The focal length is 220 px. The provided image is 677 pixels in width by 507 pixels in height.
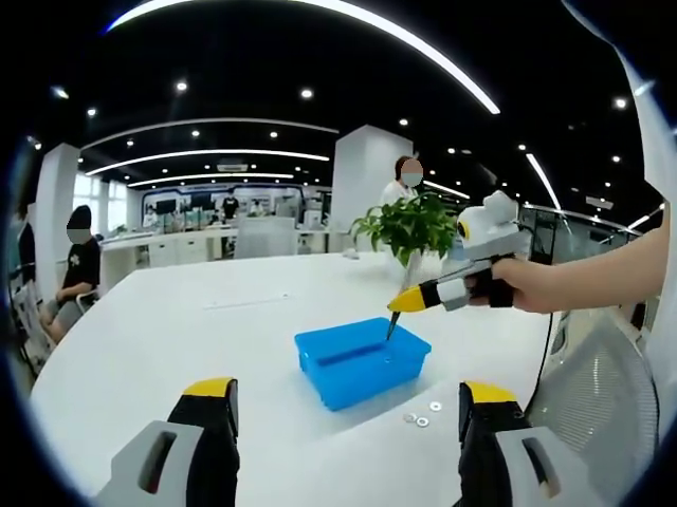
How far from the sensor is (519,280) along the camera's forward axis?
19.1 cm

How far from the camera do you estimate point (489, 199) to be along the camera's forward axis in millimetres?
209

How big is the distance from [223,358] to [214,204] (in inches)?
212.38

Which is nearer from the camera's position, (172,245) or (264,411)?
(264,411)

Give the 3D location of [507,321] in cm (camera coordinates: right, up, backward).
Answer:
(43.1, -12.8, -49.2)

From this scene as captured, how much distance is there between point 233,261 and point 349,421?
96.0 cm

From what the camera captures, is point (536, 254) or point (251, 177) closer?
point (536, 254)

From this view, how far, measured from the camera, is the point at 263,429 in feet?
0.640

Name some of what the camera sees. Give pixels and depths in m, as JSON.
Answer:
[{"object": "potted plant", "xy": [407, 226], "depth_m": 0.704}]

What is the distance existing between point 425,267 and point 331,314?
0.703 metres

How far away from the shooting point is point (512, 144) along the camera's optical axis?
240.4cm

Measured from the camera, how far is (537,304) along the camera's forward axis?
0.597ft

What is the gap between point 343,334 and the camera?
34.5cm

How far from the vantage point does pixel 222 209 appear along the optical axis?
4494 millimetres

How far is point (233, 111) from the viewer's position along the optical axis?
2404 millimetres

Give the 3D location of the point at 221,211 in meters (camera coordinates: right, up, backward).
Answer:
(-3.014, 1.489, -4.489)

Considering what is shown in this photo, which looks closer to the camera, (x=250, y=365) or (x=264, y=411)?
(x=264, y=411)

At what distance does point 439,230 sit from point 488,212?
0.537m
